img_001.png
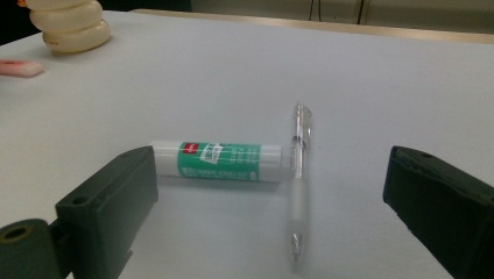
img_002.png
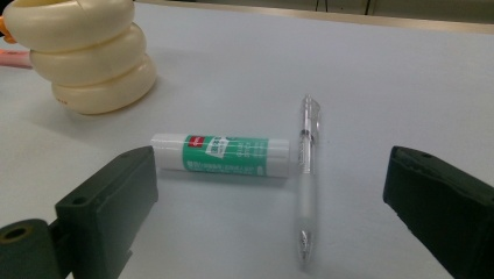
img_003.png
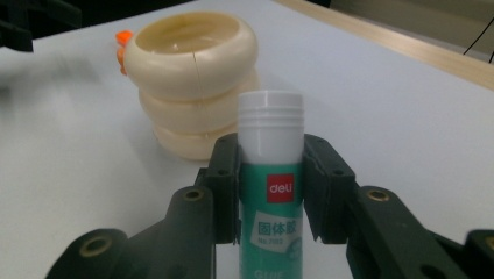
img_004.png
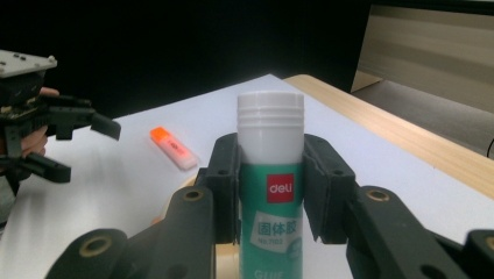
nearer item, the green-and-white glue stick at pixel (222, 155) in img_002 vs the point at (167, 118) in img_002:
The green-and-white glue stick at pixel (222, 155) in img_002.
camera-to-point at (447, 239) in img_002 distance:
0.069 m.
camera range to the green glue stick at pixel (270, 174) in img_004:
0.080 m.
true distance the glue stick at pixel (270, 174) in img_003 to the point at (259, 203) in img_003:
0.010 m.
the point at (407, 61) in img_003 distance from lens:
0.319 m.
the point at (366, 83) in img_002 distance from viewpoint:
0.246 m.
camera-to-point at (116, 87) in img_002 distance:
0.235 m.
